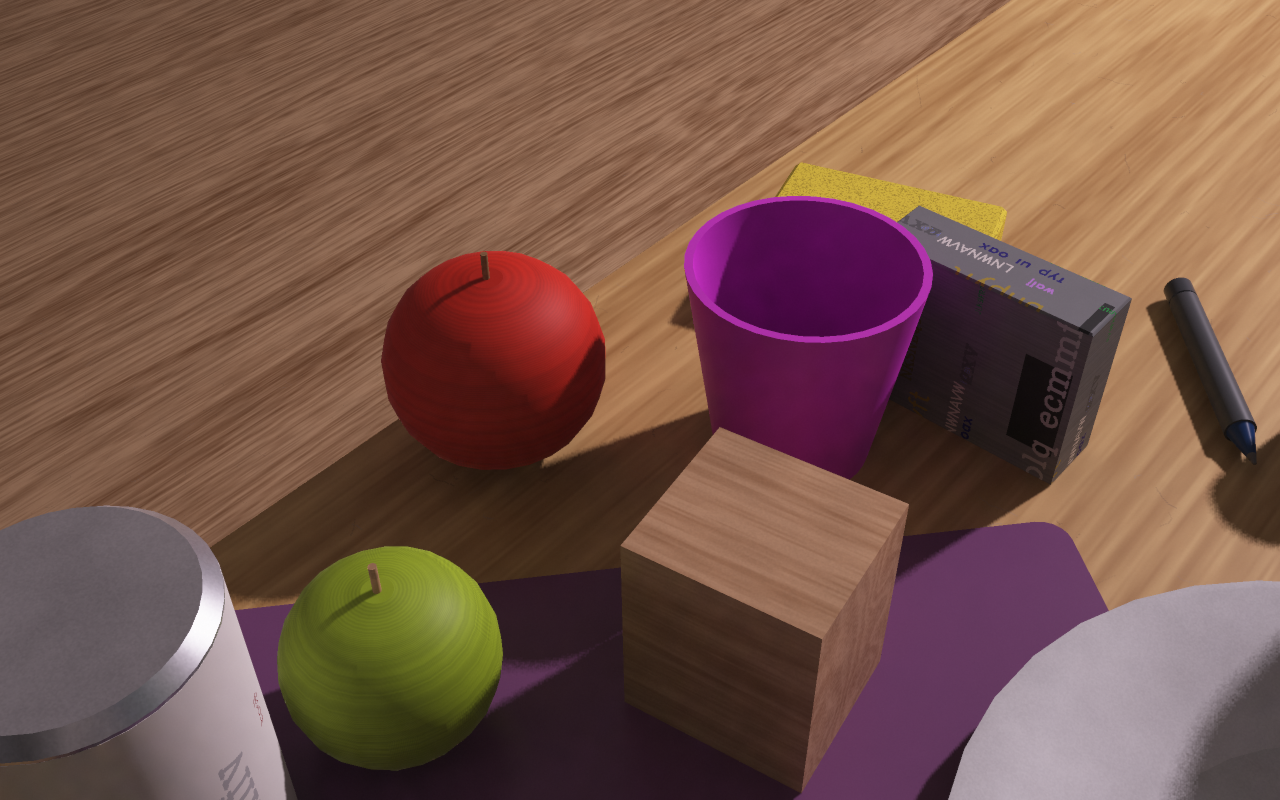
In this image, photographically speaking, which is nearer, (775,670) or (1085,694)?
(775,670)

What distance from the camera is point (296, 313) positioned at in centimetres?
175.6

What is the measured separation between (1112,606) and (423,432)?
241 mm

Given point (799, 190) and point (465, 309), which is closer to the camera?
point (465, 309)

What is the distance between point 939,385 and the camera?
1.629 ft

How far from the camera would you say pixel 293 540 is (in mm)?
467

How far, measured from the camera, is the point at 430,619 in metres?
0.366

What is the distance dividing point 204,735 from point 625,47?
6.964 feet

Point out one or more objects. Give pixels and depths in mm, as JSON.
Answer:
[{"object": "box", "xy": [1008, 347], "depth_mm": 464}, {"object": "marker", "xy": [1212, 366], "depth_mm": 517}]

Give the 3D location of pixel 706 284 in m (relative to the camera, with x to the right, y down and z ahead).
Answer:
(0.024, -0.041, 0.471)

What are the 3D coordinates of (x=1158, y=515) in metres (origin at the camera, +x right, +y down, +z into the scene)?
(0.186, 0.041, 0.473)

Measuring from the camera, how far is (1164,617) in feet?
1.360

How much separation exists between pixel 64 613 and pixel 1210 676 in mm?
325

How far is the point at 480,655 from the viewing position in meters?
0.374

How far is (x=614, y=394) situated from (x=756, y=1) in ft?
6.771

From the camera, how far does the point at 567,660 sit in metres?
0.425

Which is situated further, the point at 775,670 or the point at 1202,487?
the point at 1202,487

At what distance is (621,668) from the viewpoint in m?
0.422
